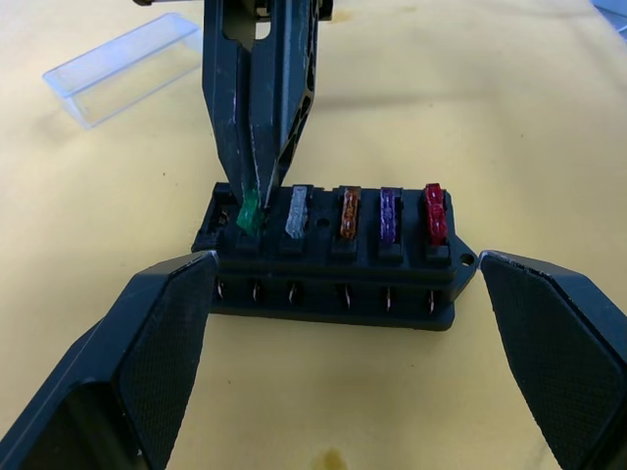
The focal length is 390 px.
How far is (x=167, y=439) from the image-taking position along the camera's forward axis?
0.070 m

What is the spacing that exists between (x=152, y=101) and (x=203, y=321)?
191 millimetres

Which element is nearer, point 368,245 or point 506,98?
point 368,245

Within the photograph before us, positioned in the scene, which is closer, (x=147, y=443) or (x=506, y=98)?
(x=147, y=443)

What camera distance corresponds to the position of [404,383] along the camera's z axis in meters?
0.129

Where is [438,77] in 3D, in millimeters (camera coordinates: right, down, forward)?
(73, -91, 223)

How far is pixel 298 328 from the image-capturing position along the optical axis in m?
0.145

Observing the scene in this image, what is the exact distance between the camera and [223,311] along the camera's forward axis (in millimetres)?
145

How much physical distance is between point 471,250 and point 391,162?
2.45 inches

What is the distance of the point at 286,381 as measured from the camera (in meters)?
0.133

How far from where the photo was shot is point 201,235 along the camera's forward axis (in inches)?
5.25

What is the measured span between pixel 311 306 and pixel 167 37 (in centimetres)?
20.4

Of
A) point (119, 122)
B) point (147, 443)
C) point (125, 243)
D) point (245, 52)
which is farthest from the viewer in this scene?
point (119, 122)

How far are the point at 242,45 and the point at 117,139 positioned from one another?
0.124 meters

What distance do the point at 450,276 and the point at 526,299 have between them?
0.042 meters

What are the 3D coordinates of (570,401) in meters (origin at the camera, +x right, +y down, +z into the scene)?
(0.046, 0.030, 0.067)

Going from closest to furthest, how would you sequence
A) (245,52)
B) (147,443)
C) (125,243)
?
(147,443) → (245,52) → (125,243)

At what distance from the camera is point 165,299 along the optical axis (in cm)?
7.0

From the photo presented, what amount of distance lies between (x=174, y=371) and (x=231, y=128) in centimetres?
7.8

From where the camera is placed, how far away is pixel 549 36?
0.787ft

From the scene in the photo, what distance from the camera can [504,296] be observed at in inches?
3.55

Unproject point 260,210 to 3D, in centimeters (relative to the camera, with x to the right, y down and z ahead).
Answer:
(-1.8, -0.8, 13.4)

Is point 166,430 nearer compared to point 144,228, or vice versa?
point 166,430
